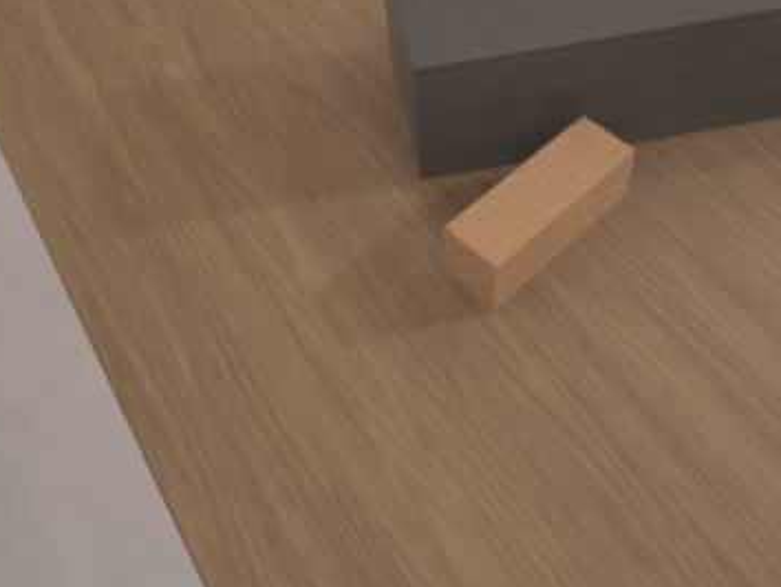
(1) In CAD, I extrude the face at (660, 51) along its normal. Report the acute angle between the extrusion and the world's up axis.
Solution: About 90°.
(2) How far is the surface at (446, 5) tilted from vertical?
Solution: About 90°.
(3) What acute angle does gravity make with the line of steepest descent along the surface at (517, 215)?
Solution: About 90°.
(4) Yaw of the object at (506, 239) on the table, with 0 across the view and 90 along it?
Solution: About 42°.
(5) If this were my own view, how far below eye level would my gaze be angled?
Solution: About 57°.
